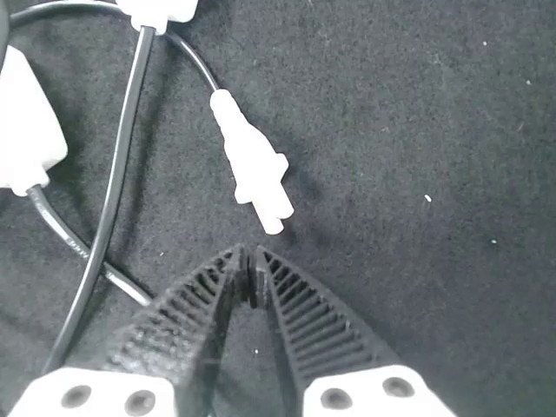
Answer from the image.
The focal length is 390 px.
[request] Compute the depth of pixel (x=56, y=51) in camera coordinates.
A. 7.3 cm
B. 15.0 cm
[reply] B.
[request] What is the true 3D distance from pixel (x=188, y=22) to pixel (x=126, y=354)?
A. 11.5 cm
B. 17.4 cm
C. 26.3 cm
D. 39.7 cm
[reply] A.
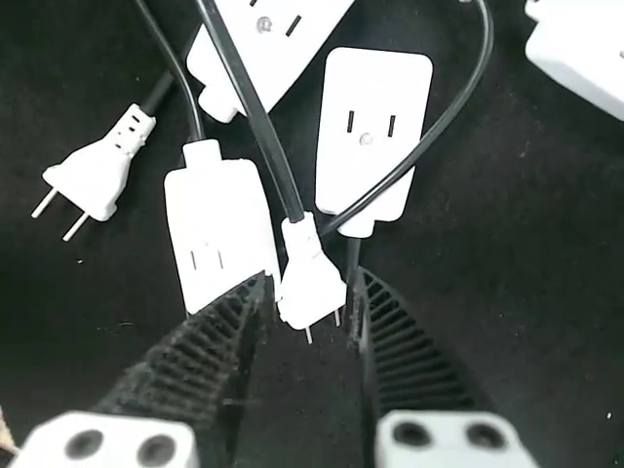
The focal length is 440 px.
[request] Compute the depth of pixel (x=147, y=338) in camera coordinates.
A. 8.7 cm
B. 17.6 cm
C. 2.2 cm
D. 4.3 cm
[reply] B.
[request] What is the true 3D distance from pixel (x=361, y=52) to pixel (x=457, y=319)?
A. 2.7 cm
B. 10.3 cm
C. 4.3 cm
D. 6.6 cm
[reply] B.
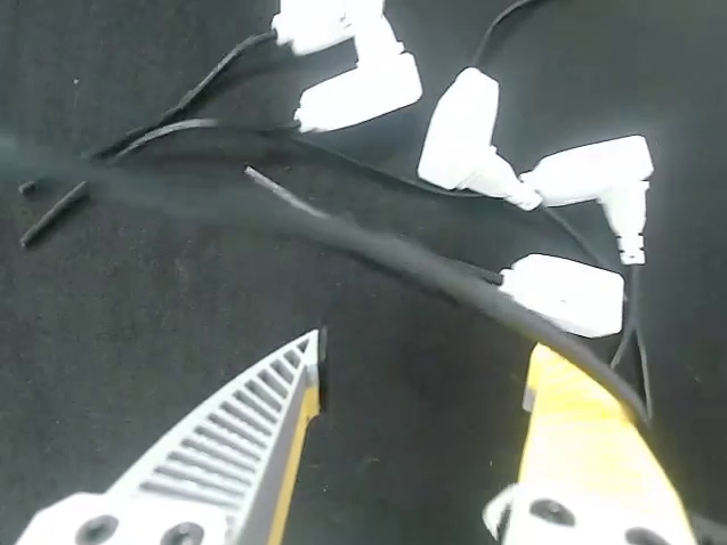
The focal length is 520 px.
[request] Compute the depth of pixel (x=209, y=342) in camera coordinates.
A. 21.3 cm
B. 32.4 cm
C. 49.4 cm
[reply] A.
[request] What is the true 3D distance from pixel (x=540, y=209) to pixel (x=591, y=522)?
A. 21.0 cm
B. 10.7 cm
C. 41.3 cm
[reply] A.
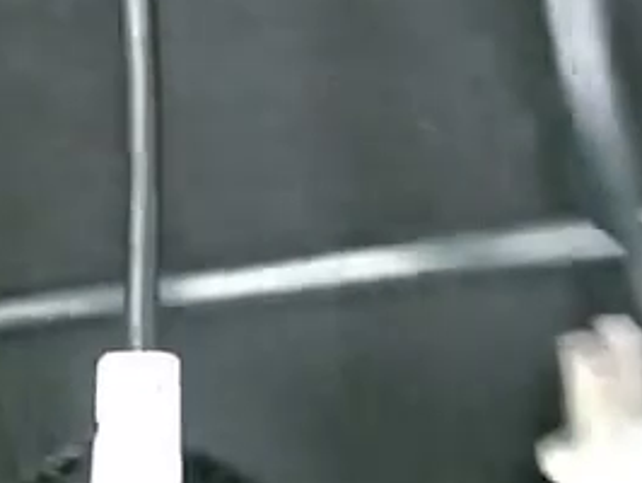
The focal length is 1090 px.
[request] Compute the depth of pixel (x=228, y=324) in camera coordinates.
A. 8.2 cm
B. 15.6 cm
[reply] B.
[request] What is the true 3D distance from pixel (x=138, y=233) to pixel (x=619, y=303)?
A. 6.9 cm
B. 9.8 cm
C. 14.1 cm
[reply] A.
